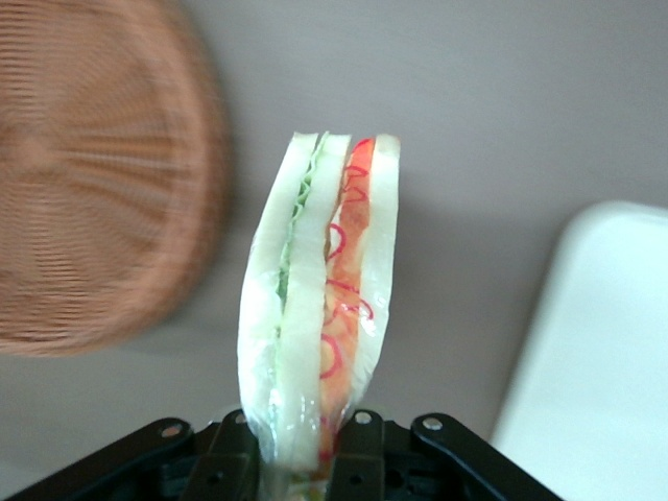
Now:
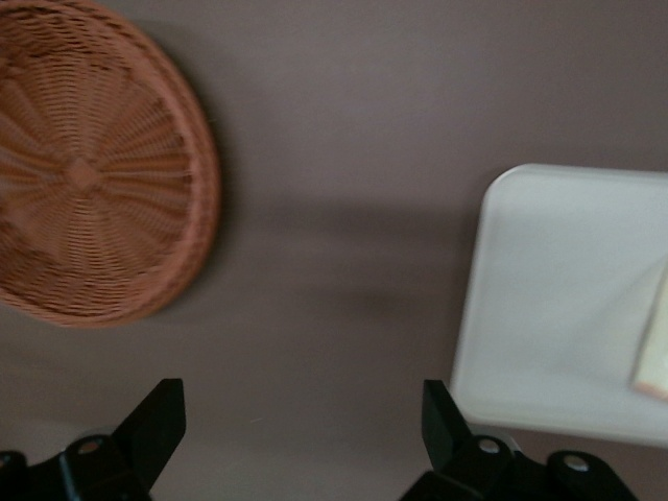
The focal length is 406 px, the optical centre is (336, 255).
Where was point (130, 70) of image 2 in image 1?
[115, 17]
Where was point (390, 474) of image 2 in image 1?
out of view
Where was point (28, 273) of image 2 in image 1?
out of view
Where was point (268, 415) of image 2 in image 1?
hidden
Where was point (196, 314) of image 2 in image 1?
[174, 345]
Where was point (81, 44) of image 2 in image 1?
out of view
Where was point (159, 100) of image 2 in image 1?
[151, 63]
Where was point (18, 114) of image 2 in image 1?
out of view
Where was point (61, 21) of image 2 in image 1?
out of view
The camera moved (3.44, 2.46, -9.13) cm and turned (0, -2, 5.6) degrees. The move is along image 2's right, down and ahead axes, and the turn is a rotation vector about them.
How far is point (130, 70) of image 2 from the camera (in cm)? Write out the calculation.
Same point in image 1: (115, 17)
Lens distortion: small
Without the rotation = (115, 17) rotated by (0, 2, -5.6) degrees = (111, 43)
Disparity in y = 43 - 70 = -27 px
Pixels from centre = 43 - 255 = -212 px
Depth = (focal length * move down - pixels from centre * move ahead) / disparity = (406 * 2.46 - (-212) * (-9.13)) / (-27) = (998.76 - 1935.56) / (-27) = -936.8 / (-27) = 34.7 cm
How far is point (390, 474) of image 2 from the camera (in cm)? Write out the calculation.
Same point in image 1: out of view, so can't triangulate
Depth: about 47.0 cm
